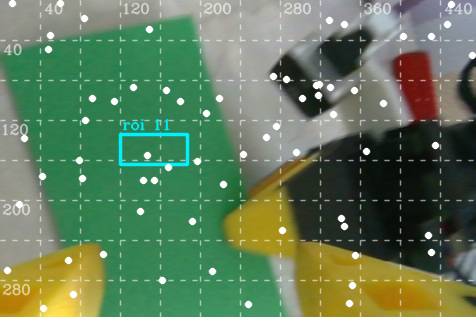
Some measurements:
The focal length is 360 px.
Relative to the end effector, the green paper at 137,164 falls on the left.
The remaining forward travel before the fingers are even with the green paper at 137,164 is 3.0 inches.
